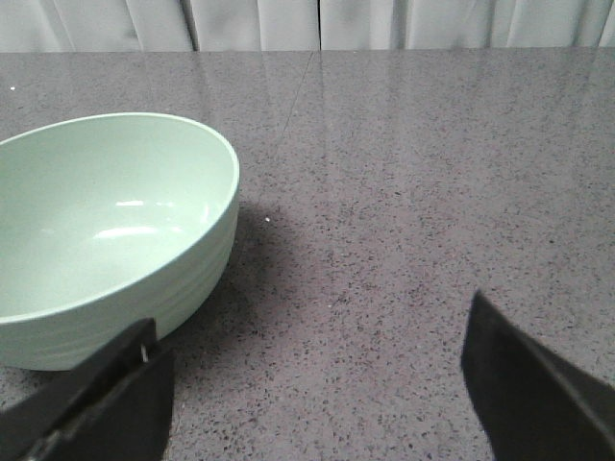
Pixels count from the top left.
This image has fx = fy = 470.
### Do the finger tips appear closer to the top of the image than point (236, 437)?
Yes.

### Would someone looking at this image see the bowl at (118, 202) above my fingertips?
Yes.

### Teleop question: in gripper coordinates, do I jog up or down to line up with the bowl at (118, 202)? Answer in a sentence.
Move the gripper down.

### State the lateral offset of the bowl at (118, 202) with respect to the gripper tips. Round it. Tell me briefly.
Best guess: 0.15 meters to the left.

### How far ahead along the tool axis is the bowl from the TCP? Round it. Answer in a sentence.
It's 0.26 meters.

